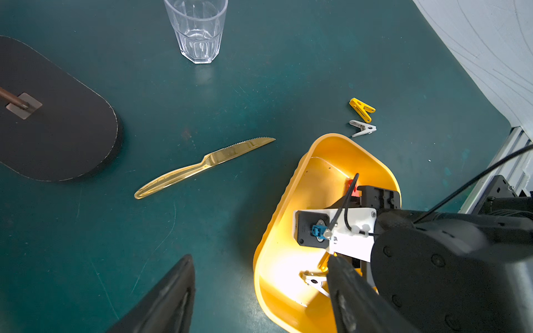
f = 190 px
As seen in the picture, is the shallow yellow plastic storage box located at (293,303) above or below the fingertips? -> In the picture, the shallow yellow plastic storage box located at (293,303) is below the fingertips.
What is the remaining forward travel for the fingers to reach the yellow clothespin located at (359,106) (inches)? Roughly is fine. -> The yellow clothespin located at (359,106) is 12 in ahead.
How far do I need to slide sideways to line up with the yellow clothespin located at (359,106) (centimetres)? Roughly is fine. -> 19 cm right, approximately.
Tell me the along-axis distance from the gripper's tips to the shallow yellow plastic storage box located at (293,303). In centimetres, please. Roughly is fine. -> Around 9 cm to go.
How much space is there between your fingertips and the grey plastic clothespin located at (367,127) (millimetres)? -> The fingertips are 357 mm from the grey plastic clothespin located at (367,127).
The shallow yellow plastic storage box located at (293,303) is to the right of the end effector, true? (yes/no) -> yes
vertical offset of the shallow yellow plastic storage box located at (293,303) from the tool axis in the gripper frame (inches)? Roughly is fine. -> The TCP, moving up or down in the gripper's own frame to center on the shallow yellow plastic storage box located at (293,303), needs to go 8 in down.
